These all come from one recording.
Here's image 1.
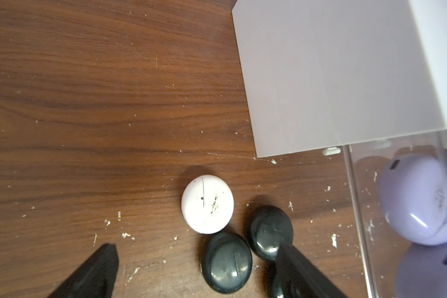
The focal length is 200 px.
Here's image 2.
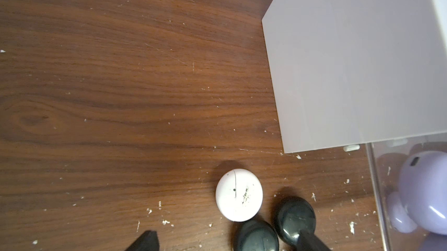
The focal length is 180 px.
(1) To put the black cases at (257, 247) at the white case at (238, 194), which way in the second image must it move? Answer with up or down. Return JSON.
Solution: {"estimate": "up"}
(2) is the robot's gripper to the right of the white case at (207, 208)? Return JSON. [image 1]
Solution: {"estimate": false}
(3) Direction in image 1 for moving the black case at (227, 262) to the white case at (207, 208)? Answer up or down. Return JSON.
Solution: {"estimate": "up"}
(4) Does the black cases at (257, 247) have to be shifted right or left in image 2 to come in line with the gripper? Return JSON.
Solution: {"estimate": "left"}
